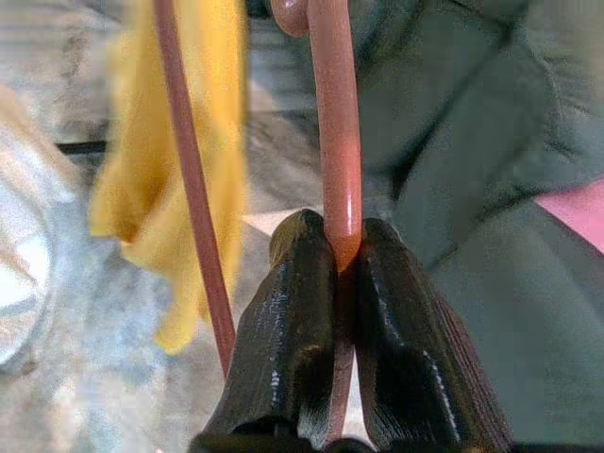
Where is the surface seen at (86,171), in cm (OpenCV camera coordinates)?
(-46.1, -11.4, 82.1)

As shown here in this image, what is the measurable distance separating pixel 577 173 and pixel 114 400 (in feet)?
2.506

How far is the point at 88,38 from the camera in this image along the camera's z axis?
0.976 m

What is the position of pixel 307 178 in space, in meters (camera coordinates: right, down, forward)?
(0.013, -0.110, 0.935)

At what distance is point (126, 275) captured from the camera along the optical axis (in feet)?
2.446

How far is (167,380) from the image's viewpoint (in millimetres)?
680

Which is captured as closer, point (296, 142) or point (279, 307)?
point (279, 307)

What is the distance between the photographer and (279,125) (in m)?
0.974

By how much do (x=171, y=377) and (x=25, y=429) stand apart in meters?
0.224

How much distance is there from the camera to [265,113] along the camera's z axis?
3.215 ft

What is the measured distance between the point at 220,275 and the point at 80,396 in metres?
0.659

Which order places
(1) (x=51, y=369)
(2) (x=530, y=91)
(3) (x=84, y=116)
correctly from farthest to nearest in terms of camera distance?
(3) (x=84, y=116) > (1) (x=51, y=369) > (2) (x=530, y=91)

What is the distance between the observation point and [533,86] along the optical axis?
1.606 ft

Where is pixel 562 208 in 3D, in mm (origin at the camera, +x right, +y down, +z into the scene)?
(331, -21, 488)

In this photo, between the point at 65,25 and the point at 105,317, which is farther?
the point at 65,25

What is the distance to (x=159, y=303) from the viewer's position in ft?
2.409

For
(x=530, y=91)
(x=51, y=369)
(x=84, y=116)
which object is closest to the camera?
(x=530, y=91)

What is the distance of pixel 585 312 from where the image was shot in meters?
0.481

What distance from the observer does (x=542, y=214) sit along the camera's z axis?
503 mm

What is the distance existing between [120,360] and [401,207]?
64.8 cm

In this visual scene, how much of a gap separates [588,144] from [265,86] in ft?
2.520

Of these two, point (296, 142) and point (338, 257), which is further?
point (296, 142)

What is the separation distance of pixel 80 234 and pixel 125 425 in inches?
14.44
